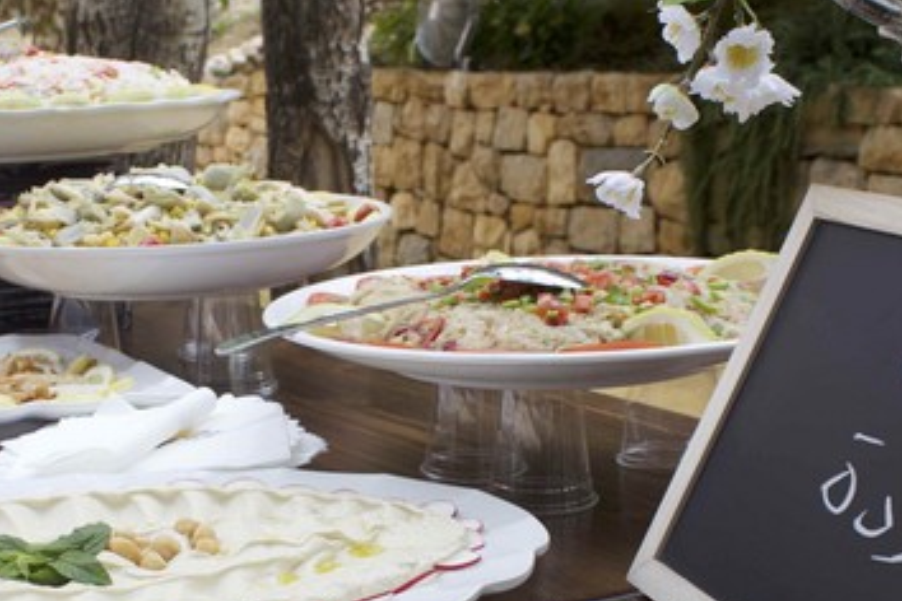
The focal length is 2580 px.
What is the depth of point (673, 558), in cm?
122.9
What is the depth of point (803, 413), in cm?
118.5
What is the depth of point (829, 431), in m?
1.165
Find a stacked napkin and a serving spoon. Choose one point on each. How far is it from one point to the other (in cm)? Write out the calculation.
Stacked napkin: pixel (159, 439), depth ≈ 146.6 cm
Serving spoon: pixel (436, 294), depth ≈ 158.0 cm
Offset across the image ≈ 18.7 cm
Depth offset = 158.0 − 146.6 = 11.4 cm
Straight-line distance = √(offset across the image² + depth offset²) = √(18.7² + 11.4²) = 21.9 cm
